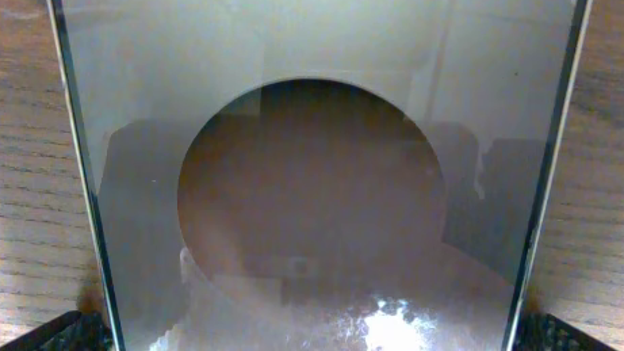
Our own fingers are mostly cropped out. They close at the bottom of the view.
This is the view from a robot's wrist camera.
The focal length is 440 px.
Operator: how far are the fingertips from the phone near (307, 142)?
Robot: ~4.7 centimeters
